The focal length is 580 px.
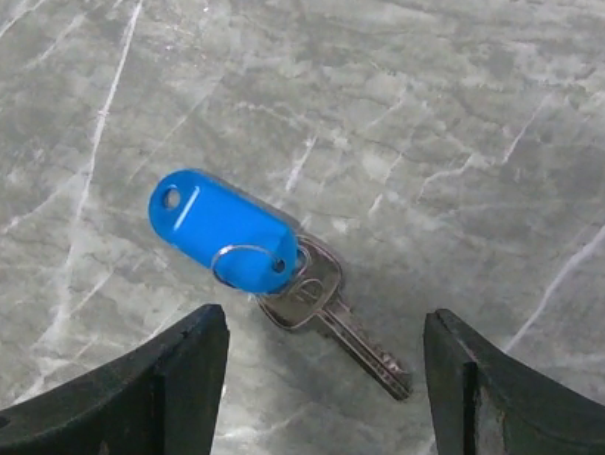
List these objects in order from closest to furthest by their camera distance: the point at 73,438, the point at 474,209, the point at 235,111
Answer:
the point at 73,438 → the point at 474,209 → the point at 235,111

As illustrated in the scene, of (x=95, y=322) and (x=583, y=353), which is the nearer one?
(x=583, y=353)

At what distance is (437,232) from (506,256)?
0.062ft

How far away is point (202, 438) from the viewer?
0.125 meters

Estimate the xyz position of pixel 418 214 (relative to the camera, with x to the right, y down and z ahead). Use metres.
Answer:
(0.031, -0.003, 0.155)

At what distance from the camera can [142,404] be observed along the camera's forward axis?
3.55 inches

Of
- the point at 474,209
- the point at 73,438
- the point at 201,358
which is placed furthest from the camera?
the point at 474,209

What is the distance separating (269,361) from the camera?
6.38 inches

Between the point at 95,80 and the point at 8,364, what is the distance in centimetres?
9.2

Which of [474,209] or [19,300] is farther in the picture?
[19,300]

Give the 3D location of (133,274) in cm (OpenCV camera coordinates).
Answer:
(-5.0, 1.4, 17.6)

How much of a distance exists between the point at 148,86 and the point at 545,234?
123 millimetres

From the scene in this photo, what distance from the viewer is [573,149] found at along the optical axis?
0.478ft

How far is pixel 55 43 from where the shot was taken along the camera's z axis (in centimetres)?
19.1

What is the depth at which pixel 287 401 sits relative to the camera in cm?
16.0

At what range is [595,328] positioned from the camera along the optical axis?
0.460 feet

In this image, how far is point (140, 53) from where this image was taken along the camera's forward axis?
0.182m

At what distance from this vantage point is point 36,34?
19.3 cm

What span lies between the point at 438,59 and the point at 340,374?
0.090 meters

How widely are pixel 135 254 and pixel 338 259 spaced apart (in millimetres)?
62

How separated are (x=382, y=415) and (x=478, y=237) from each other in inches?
2.12

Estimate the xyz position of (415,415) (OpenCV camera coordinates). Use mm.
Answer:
(30, 50, 150)

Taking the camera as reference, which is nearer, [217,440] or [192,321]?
[192,321]
